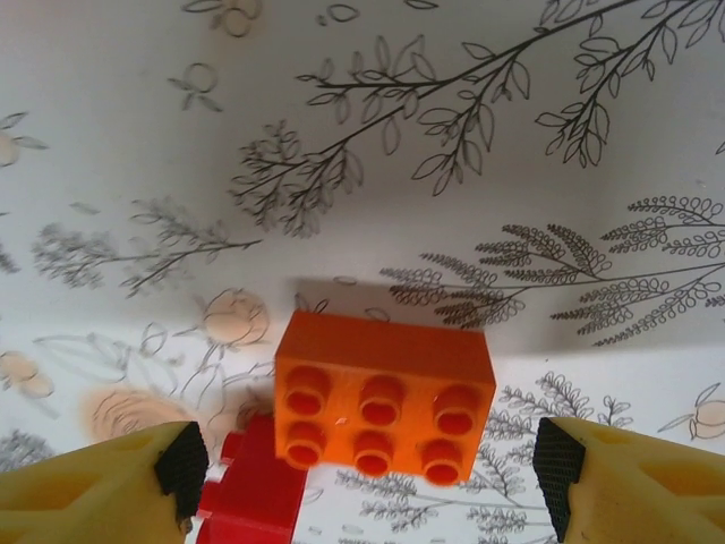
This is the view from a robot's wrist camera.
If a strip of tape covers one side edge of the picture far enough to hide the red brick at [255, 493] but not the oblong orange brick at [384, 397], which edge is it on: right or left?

Left.

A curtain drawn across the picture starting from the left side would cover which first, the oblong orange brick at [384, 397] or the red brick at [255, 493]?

The red brick.

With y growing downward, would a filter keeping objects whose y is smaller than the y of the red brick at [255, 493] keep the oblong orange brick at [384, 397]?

Yes.

